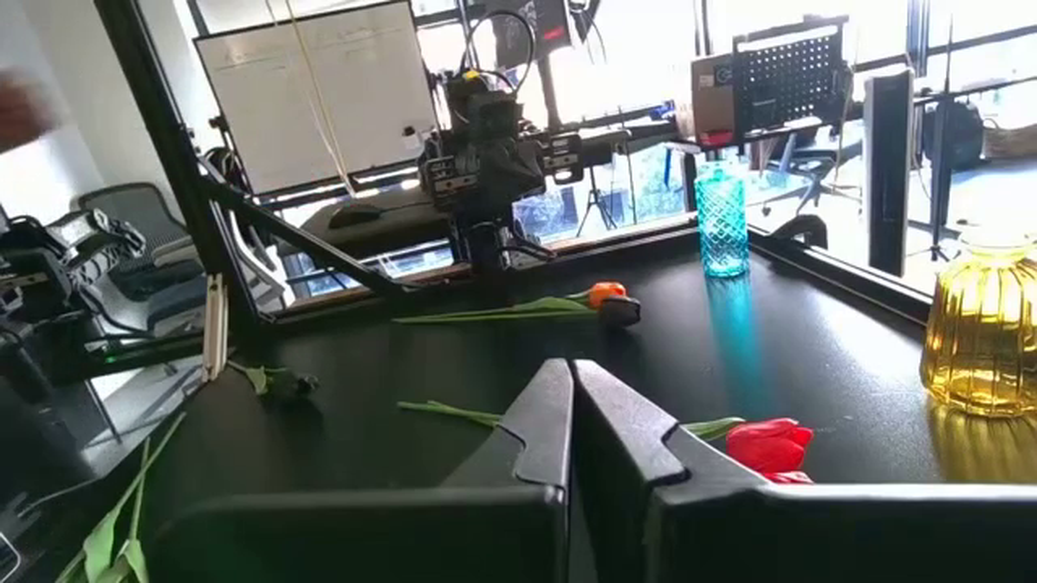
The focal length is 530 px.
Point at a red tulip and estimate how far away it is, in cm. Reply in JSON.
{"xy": [768, 442], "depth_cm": 30.6}
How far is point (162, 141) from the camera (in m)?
0.66
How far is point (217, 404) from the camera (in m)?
0.58
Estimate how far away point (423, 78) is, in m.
3.21
